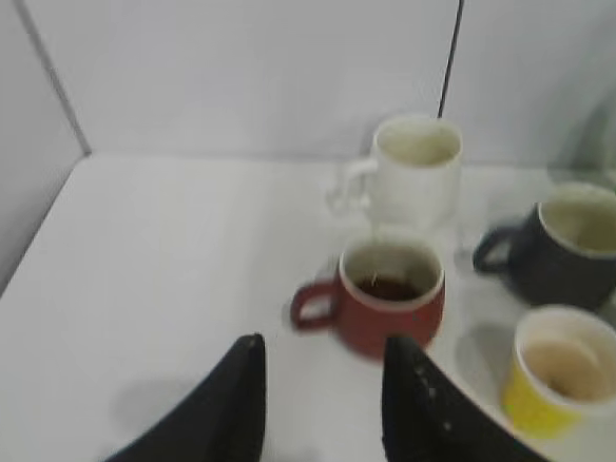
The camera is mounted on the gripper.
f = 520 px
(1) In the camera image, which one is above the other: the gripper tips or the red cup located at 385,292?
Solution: the red cup located at 385,292
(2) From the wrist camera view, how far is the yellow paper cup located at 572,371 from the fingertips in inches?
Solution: 12.2
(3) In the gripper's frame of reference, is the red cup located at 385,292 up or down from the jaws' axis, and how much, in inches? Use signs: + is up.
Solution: -4.9
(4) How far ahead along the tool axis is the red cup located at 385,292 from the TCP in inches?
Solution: 11.4
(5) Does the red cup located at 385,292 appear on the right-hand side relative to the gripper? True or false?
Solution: true
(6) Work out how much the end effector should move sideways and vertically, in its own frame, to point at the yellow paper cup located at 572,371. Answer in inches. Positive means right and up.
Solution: [7.0, -5.7]
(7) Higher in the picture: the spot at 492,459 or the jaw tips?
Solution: the jaw tips
